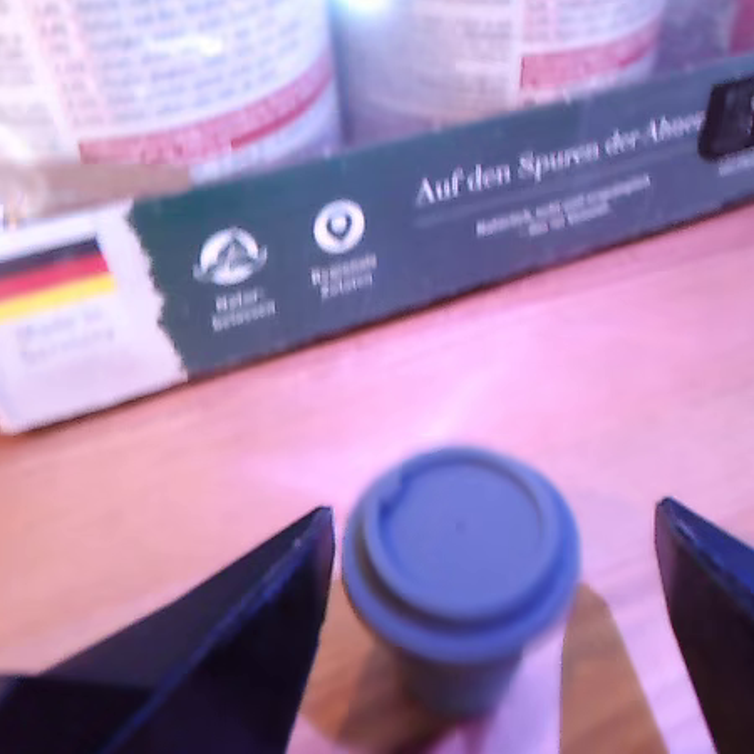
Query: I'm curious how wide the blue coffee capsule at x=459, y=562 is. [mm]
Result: About 33 mm.
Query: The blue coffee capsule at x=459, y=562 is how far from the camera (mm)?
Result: About 108 mm.
